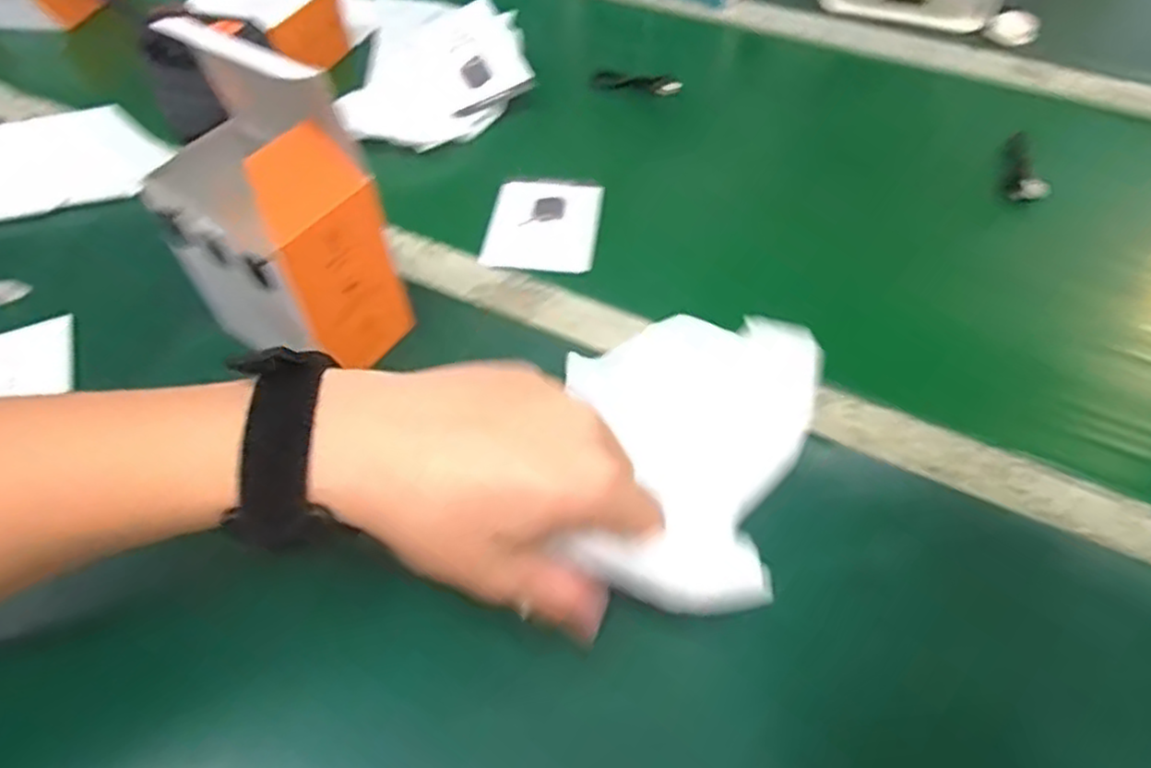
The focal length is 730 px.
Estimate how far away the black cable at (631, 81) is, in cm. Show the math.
Edges: (590, 80), (682, 87)
True span ≈ 8.0 cm
Span in the image = sqrt((682 - 590)^2 + (87 - 80)^2) = 92 px
Distance from the camera = focal length * true span / span in the image = 730 * 8.0 / 92 = 63.5 cm
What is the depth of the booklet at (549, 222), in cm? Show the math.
Edges: (487, 227), (598, 227)
True span ≈ 7.9 cm
Span in the image = 598 - 487 = 111 px
Distance from the camera = focal length * true span / span in the image = 730 * 7.9 / 111 = 52.0 cm
